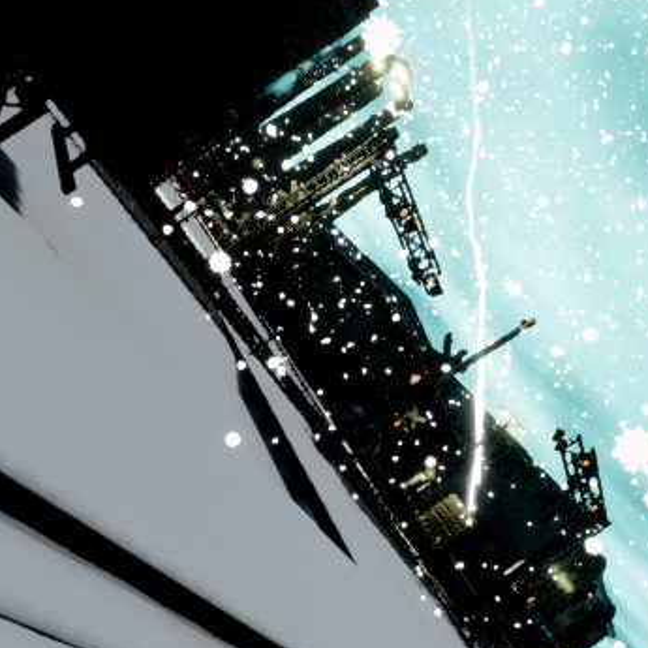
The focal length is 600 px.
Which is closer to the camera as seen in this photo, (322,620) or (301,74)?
(322,620)

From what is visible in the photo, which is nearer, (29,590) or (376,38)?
(29,590)

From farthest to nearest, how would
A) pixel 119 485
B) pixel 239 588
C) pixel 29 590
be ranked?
1. pixel 239 588
2. pixel 119 485
3. pixel 29 590

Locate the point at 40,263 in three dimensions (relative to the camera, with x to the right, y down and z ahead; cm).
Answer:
(-205, -43, 431)

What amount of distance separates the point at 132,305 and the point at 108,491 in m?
6.27

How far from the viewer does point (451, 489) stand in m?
52.1

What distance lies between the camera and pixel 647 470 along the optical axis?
2061 mm

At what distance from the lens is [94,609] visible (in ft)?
8.54

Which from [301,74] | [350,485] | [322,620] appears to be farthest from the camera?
[350,485]

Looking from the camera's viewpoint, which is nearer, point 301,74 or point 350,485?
point 301,74

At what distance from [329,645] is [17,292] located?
3600mm

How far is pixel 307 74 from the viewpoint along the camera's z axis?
684 cm

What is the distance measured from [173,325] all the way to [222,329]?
409 centimetres

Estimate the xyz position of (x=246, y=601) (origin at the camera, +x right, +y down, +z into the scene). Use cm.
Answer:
(-49, 174, 369)

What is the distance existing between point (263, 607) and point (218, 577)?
616mm

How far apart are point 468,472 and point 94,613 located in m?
66.3

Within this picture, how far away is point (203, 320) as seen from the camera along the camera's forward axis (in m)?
13.1

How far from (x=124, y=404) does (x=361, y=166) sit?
21437 millimetres

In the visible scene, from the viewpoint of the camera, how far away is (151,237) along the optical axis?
41.3ft

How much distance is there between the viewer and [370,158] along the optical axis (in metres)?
24.2

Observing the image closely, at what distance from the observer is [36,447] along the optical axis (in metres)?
2.54

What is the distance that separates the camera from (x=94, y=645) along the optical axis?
2477 millimetres

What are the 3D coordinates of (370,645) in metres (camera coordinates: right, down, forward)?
(0.51, 3.58, 6.60)
